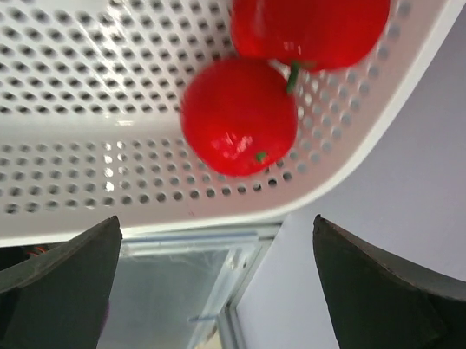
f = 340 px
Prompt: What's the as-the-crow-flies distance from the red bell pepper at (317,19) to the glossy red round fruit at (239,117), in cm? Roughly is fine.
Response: 7cm.

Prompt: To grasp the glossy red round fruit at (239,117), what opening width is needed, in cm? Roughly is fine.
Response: 7cm.

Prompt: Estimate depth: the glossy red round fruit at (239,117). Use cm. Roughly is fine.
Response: 20cm.

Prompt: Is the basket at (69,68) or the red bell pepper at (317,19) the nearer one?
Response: The red bell pepper.

